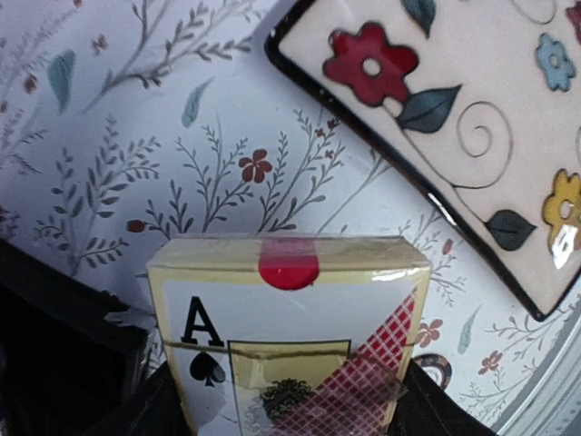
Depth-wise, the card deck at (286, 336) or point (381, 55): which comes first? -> card deck at (286, 336)
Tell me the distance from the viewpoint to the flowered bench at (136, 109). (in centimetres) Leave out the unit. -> 12.4
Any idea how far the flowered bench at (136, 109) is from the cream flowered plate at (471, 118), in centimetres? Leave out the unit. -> 15.3
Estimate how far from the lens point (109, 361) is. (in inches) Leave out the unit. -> 5.0
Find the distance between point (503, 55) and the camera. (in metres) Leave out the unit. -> 0.116
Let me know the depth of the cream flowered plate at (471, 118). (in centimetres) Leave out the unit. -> 12.0
